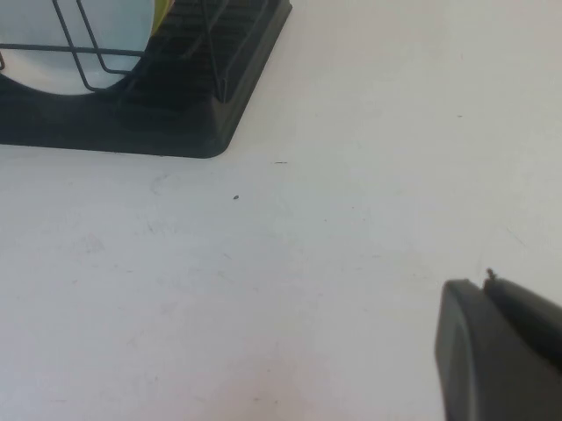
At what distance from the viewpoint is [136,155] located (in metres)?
0.402

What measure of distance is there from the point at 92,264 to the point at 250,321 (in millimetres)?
107

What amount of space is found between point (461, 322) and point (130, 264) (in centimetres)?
25.3

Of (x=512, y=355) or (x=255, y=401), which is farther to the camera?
(x=255, y=401)

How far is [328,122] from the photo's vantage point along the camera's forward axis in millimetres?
419

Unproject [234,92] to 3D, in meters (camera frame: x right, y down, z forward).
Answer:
(-0.031, -0.098, 0.419)

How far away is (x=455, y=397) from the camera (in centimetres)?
7.2

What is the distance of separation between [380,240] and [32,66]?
0.319m

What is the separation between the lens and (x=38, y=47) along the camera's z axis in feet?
1.391

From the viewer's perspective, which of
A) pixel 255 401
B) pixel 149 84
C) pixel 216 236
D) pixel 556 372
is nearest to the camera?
pixel 556 372

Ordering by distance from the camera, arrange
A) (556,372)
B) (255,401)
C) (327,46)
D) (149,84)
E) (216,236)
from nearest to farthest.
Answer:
(556,372) → (255,401) → (216,236) → (149,84) → (327,46)

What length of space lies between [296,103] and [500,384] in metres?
0.388

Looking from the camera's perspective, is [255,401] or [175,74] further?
[175,74]

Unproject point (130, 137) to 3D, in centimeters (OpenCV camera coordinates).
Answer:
(-10.7, -5.9, 39.7)

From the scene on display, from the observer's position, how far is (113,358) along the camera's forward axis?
269 millimetres

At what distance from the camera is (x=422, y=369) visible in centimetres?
25.2

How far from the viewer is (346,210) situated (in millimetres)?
340

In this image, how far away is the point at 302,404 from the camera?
243 millimetres

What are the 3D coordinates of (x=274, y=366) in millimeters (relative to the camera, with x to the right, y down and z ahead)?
(0, 73, 258)

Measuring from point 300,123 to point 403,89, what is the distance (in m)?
0.099

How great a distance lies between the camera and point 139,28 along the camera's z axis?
1.325ft

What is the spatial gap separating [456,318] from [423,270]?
0.208m

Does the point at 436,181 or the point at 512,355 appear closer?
the point at 512,355
